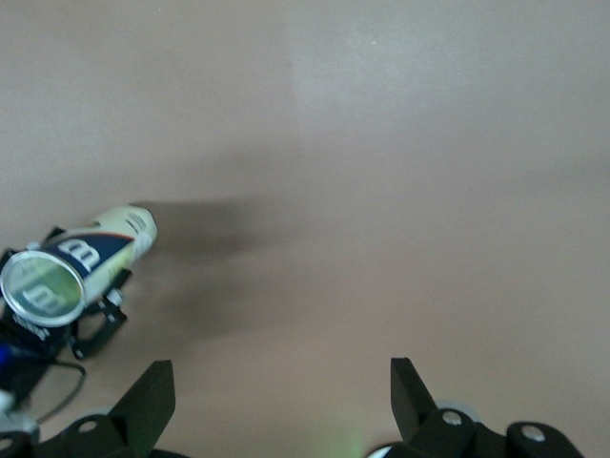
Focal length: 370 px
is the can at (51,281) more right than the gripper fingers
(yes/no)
no
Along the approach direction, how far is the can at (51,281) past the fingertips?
9.2 in
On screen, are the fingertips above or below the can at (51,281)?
below
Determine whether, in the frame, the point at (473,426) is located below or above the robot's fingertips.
below
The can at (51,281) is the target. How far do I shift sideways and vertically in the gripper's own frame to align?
left by 10.4 in, down by 0.9 in
